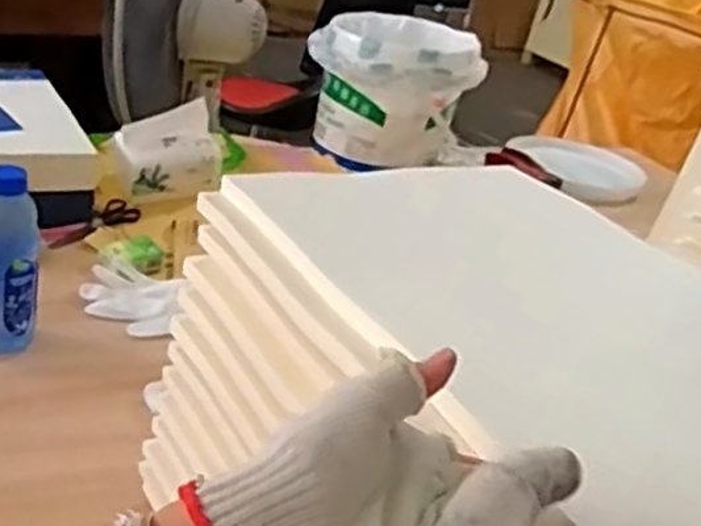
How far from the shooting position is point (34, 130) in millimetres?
1137

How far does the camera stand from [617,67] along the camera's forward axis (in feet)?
8.196

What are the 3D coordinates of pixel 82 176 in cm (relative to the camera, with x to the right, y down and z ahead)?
(-35.7, -11.8, 112.4)

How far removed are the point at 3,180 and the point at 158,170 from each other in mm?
411

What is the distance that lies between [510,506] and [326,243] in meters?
0.293

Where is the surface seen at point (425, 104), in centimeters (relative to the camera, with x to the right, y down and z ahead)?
(10.4, -24.2, 143.8)

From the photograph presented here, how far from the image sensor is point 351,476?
0.317m

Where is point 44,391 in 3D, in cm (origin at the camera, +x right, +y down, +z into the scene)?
(-31.1, 12.9, 83.6)

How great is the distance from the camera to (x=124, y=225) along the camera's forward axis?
3.877 feet

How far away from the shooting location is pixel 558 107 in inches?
106.23

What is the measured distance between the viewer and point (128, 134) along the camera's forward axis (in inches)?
48.07

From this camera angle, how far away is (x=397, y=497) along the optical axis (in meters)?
0.331

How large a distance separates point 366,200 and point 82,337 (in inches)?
18.59

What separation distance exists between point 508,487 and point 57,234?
931mm

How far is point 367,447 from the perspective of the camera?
326 mm

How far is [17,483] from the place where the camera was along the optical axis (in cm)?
70.2

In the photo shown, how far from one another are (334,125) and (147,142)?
365mm
